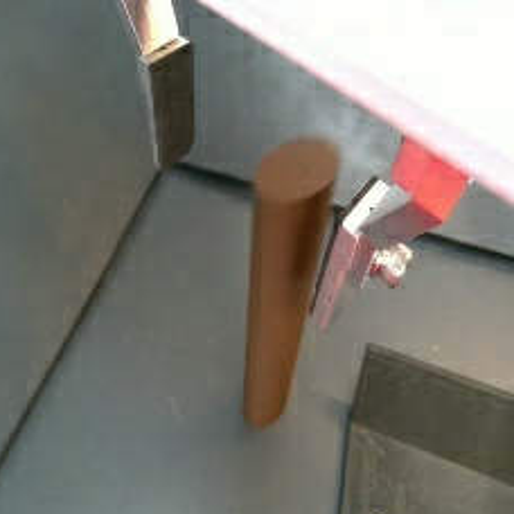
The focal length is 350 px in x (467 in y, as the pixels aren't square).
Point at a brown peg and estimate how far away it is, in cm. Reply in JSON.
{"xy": [294, 181], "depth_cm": 12.1}
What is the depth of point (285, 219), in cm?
12.2
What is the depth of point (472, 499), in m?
0.205
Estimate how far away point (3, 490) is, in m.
0.220
